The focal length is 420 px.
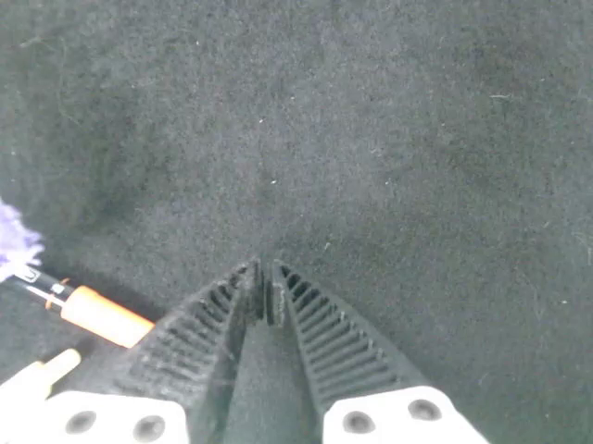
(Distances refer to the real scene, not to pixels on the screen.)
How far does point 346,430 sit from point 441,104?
114mm

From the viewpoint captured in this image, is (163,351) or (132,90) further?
(132,90)

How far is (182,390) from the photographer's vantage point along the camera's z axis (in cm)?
7.9

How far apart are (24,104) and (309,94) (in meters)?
0.09

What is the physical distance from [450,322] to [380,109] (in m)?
0.08

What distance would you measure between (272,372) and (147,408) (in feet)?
0.23

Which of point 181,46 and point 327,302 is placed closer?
point 327,302

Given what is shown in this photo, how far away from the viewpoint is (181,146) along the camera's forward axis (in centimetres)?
13.8

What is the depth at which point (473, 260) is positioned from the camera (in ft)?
0.47

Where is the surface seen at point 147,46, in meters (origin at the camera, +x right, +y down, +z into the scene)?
(-0.047, -0.056, 0.139)

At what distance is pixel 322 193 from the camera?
141 mm

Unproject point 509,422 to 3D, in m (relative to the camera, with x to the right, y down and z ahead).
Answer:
(0.073, 0.069, 0.141)

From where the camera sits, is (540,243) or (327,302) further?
(540,243)

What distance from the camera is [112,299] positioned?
0.436ft

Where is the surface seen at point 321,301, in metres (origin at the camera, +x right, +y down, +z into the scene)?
(0.008, 0.022, 0.107)

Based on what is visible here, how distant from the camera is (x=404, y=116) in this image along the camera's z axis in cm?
14.5

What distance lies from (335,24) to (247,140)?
5.0 centimetres

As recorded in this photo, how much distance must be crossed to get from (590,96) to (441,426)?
0.14 metres

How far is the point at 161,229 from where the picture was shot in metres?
0.14

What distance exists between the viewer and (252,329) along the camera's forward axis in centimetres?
13.7

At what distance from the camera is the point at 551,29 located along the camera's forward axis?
151 millimetres
